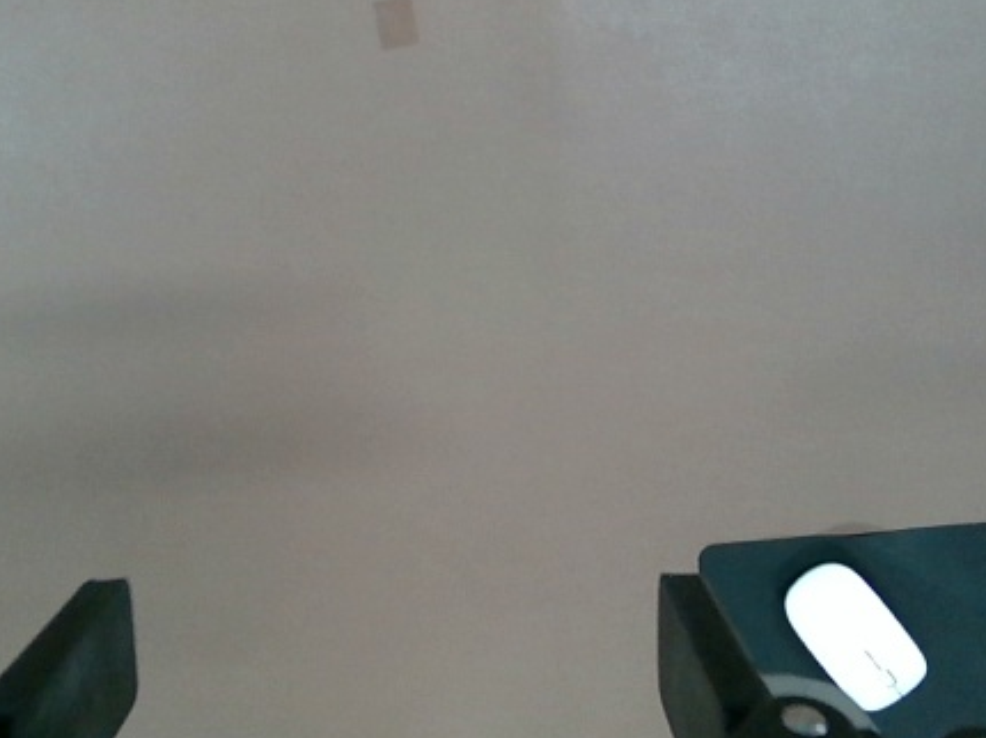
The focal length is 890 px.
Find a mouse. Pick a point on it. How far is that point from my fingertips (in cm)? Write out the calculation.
Where the fingertips would meet: at (400, 593), depth ≈ 16.4 cm
Mouse: at (844, 624), depth ≈ 57.9 cm
Forward = object depth - fingertip depth = 57.9 - 16.4 = 41.5 cm
Right of the fingertips ≈ 26.5 cm
Down from the fingertips ≈ 17.9 cm
Distance = √(forward² + right² + down²) = √(41.5² + 26.5² + 17.9²) = 52.4 cm
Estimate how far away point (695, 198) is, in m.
0.56
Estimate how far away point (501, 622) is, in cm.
59.8
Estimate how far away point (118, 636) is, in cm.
14.5
